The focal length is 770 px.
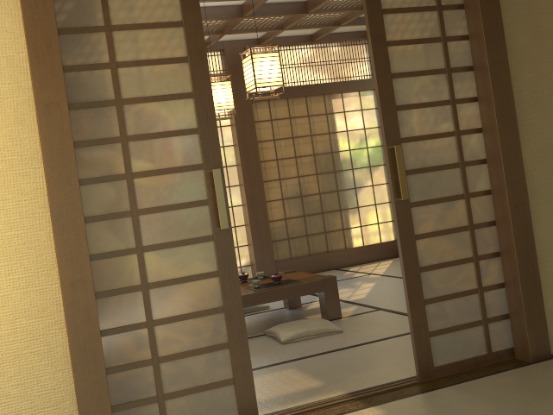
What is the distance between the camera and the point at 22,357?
3.38m

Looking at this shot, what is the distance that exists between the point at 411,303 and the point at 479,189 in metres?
0.78

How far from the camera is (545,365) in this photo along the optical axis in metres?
4.15

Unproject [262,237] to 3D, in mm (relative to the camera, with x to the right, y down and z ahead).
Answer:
(-169, 367, 9358)

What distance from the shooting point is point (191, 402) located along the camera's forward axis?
3777 mm

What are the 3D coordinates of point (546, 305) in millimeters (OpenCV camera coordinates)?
(1534, 557, 4378)

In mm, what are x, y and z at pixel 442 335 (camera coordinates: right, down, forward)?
(920, 708, 4284)

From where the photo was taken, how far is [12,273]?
3.37m

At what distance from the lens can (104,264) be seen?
364 centimetres

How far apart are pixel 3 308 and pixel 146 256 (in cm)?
70

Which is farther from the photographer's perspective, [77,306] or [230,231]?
[230,231]

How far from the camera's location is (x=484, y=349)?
14.4ft

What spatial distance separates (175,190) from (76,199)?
1.74ft

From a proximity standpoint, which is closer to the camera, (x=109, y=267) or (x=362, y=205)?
(x=109, y=267)

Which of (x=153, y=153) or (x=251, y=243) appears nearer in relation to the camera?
(x=153, y=153)

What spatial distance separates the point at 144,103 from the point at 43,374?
134cm

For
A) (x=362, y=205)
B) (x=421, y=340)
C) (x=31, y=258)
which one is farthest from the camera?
(x=362, y=205)

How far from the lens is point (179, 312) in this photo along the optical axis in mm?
3766

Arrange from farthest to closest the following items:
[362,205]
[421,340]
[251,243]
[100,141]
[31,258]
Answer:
1. [362,205]
2. [251,243]
3. [421,340]
4. [100,141]
5. [31,258]

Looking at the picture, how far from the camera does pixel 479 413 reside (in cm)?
353

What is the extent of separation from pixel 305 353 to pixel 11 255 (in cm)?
245

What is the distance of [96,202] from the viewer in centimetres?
363

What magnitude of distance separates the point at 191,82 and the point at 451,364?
6.89 feet
